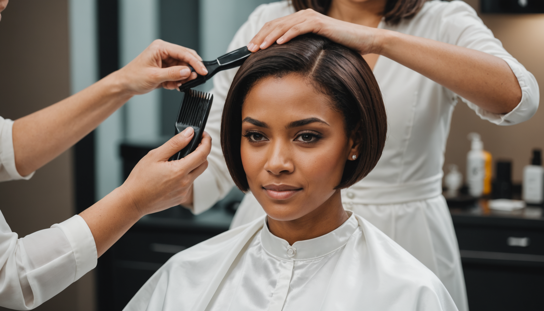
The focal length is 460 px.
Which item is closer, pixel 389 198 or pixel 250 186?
pixel 250 186

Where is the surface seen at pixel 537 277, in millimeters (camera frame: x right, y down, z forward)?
(1266, 582, 2180)

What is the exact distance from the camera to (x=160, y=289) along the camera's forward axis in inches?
49.3

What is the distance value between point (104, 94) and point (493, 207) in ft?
6.49

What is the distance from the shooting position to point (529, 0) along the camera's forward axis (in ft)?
8.18

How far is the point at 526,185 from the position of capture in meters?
2.45

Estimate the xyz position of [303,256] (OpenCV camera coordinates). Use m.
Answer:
(0.08, 0.26, 1.20)

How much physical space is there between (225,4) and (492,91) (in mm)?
2357

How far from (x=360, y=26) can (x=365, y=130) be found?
26cm

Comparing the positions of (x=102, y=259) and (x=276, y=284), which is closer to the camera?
(x=276, y=284)

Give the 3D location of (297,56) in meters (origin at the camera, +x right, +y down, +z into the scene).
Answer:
(0.06, -0.23, 1.07)

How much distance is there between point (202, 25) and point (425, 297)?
265 cm

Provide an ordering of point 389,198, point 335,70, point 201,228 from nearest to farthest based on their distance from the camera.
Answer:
point 335,70
point 389,198
point 201,228

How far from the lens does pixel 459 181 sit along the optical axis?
8.79 feet

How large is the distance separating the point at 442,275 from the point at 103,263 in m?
2.16

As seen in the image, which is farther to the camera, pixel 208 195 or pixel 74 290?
pixel 74 290

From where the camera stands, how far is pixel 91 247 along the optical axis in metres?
0.99

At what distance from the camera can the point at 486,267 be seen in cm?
224

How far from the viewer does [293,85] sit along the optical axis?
3.51 ft

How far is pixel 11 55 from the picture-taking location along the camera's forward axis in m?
2.69

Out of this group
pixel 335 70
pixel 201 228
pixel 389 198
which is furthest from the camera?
pixel 201 228

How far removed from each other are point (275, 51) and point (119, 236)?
0.56 metres

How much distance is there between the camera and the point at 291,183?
3.48 ft
